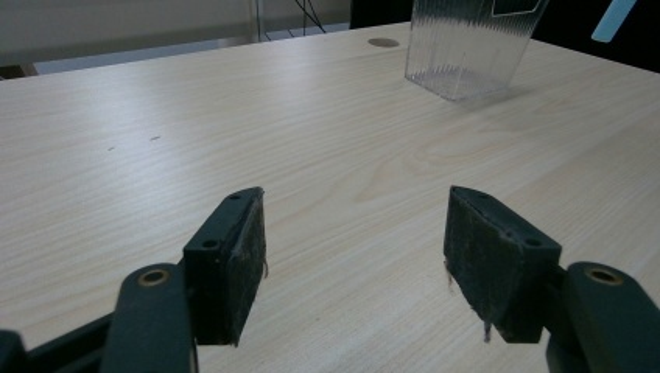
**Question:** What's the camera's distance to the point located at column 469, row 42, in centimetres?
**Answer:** Maybe 32 centimeters.

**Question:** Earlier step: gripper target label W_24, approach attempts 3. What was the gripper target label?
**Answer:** The gripper target label was W_24.

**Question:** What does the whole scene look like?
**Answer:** A light wood-grain tabletop fills most of the view, with two dark, worn gripper jaws spread apart in the foreground. A transparent ribbed container stands toward the back, near a round grey spot on the table, and part of a light blue object shows at the upper right. Behind the table are a pale wall and some thin dark cables.

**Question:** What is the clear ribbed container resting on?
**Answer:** A light wood-grain table

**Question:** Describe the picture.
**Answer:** An open pair of dark gripper jaws is held over a pale wood-grain table, with a clear ribbed container standing farther back.

